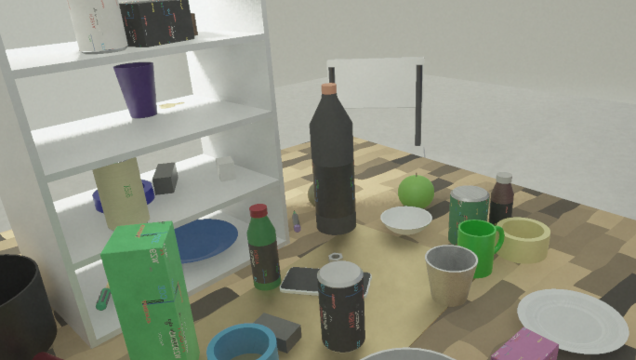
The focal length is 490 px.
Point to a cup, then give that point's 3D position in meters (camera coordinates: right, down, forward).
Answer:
[138, 87], at (-0.320, -0.164, 0.897)

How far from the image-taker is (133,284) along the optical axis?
0.60 m

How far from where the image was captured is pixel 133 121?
90.6 cm

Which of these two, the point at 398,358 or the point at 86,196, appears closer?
the point at 398,358

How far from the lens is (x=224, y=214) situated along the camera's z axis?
1.16 meters

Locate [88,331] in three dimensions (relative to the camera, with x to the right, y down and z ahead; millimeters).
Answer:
(-349, 231, 756)

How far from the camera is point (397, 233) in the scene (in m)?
1.02

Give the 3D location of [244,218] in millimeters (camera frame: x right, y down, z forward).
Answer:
(-166, 86, 1109)

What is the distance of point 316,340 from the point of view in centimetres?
74.1

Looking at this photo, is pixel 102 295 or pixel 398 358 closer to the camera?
pixel 398 358

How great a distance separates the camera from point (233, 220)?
1122 mm

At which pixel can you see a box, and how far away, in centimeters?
(152, 305), 61.5 centimeters

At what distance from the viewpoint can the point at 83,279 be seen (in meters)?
0.93

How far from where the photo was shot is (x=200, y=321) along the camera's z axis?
0.81 metres

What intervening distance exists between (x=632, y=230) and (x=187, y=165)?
3.100 feet

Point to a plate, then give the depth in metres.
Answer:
(574,321), 0.735 metres

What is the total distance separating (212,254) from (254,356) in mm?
290

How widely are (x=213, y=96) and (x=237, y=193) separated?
0.803 feet

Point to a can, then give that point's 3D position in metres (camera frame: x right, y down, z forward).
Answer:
(466, 207), at (0.281, 0.053, 0.922)

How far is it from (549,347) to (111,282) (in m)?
0.56

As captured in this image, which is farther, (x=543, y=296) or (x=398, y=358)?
(x=543, y=296)
